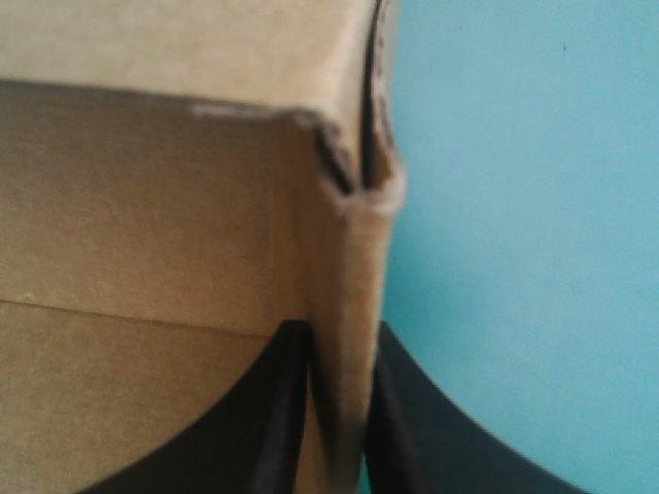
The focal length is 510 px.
From this vantage point, how far off is pixel 562,84 (meters)? Answer in a sentence.
Pixel 562,84 has a depth from the camera of 0.239 meters.
Please tell me the depth of pixel 497,97 as seen from the camera. (in meters) Answer in a sentence.
Along the camera's viewing axis, pixel 497,97 is 0.242 meters out.
Okay, how far behind pixel 422,440 does pixel 620,226 sit (meters)? Answer in a sentence.
The additional distance from the camera to pixel 620,226, beyond pixel 422,440, is 0.164 meters.
Find out if pixel 549,142 is farther than 0.3 meters from the camera
No.
How far away does pixel 424,321 sit from the point where this was shot (meters)? Answer in a sentence.
Seen from the camera, pixel 424,321 lies at a depth of 0.245 meters.
Give me the direct distance from pixel 504,246 to pixel 562,84. (in meters) Answer in a sentence.
distance from pixel 504,246 to pixel 562,84 is roughly 0.080 meters
